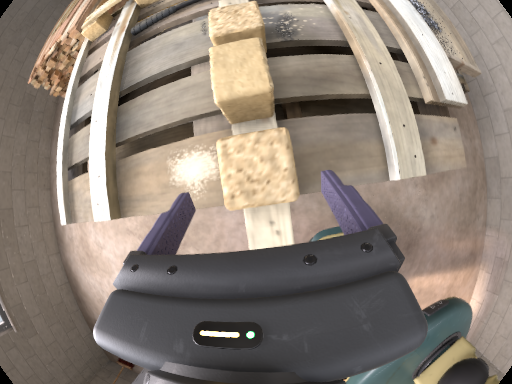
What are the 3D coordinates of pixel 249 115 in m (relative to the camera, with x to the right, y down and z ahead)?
(-0.010, -0.114, 0.262)

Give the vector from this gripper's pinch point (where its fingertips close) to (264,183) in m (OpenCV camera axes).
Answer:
(0.011, -0.010, 0.061)

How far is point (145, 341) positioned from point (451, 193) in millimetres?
2025

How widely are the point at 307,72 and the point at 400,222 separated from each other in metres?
1.33

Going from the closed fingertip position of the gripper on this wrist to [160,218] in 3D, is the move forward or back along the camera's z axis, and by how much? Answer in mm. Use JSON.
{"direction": "back", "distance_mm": 32}

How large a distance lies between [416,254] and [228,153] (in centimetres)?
167.7

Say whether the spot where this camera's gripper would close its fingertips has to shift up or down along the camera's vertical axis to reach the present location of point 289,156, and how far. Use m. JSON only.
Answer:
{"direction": "up", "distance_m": 0.041}

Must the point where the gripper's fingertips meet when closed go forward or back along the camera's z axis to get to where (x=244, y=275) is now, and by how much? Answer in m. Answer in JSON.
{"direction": "back", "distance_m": 0.097}

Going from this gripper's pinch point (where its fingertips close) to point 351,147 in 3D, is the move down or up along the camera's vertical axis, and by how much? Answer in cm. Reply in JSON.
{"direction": "up", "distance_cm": 7.8}

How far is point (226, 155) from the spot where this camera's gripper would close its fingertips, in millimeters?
85

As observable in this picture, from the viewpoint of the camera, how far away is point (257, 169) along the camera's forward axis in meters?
0.21

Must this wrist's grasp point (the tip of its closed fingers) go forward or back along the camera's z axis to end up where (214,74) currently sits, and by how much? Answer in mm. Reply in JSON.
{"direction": "forward", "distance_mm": 44}

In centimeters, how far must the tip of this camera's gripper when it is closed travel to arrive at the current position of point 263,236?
15.9

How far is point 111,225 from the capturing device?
1.31 metres

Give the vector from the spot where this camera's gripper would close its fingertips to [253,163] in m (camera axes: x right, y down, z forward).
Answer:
(-0.002, -0.033, 0.062)

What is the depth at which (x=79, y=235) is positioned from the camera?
4.542ft

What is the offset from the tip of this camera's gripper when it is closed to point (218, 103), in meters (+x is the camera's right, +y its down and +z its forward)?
(-0.045, -0.108, 0.054)

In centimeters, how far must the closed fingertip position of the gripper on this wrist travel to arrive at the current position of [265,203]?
6.4

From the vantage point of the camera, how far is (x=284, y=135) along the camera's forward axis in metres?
0.21

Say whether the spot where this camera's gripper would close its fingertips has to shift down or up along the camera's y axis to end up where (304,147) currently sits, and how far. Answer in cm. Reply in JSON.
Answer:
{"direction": "up", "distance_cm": 7.4}
